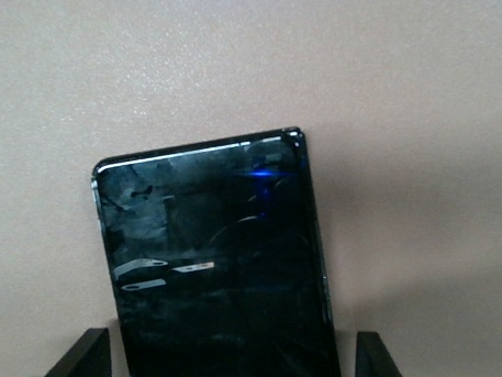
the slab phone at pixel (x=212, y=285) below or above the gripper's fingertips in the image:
above
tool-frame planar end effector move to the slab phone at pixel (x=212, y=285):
0.7 cm to the left, then 3.1 cm up
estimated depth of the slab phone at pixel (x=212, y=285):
13.8 cm
